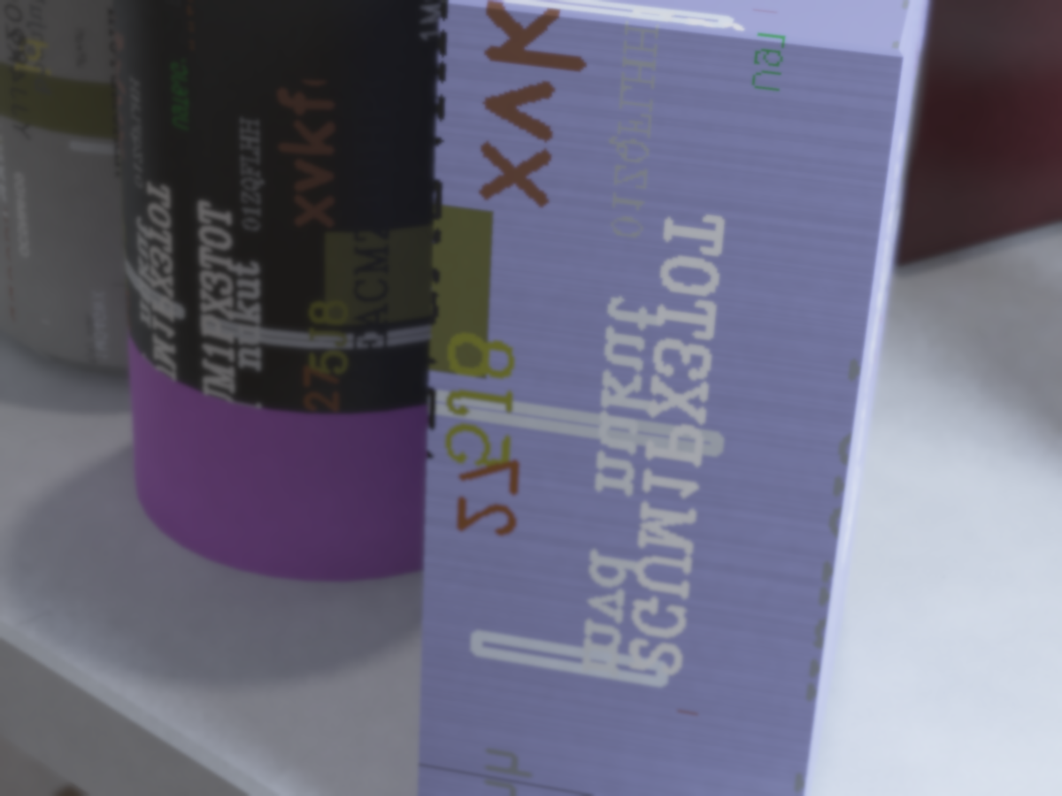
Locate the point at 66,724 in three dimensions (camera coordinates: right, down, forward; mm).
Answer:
(-91, 64, 436)

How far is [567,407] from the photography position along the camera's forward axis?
0.34 meters

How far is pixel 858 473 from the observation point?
15.87 inches

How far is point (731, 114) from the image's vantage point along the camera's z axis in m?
0.31

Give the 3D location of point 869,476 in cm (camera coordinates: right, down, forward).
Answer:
(7.8, 1.8, 50.9)

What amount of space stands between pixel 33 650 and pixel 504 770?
0.373 ft

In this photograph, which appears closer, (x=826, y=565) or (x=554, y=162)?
(x=554, y=162)

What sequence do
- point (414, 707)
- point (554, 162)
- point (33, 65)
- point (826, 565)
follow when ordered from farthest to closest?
1. point (33, 65)
2. point (414, 707)
3. point (826, 565)
4. point (554, 162)

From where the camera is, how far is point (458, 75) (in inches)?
12.45

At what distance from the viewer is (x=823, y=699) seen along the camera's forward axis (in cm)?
39.6

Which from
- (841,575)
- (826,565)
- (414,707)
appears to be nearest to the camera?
(826,565)

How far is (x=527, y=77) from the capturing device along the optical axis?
31.4cm

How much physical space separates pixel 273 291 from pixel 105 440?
0.316 feet

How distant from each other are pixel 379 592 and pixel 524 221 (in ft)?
0.50

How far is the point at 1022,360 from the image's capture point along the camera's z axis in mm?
564

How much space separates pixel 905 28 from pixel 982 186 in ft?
1.03

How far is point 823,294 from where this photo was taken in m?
0.32

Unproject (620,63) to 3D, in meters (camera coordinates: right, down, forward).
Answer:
(0.013, -0.047, 0.310)

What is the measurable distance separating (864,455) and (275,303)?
0.389ft

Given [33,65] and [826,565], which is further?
[33,65]

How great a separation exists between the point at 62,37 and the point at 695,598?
0.723 ft

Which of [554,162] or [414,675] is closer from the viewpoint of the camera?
[554,162]

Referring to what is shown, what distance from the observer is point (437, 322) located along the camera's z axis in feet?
1.10
